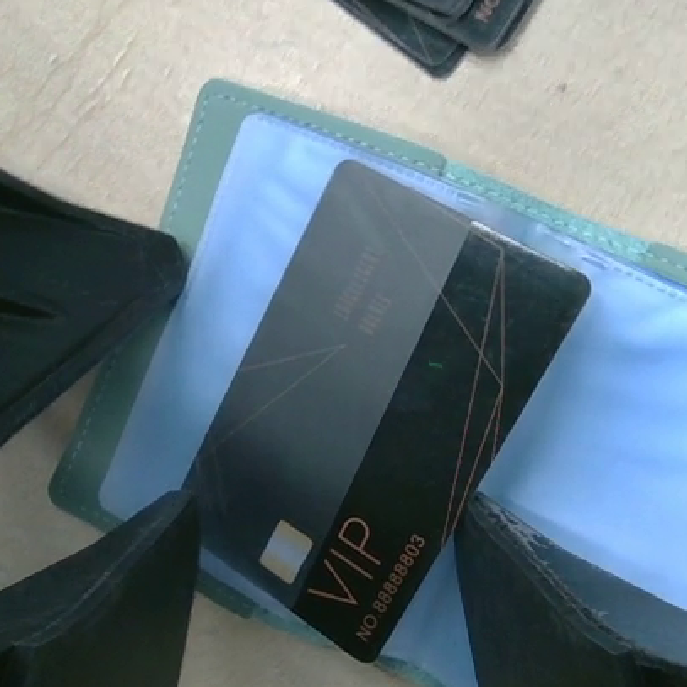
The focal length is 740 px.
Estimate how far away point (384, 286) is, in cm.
14.5
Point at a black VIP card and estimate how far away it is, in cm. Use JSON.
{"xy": [422, 313], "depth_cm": 14.3}
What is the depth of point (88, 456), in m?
0.177
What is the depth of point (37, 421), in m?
0.181
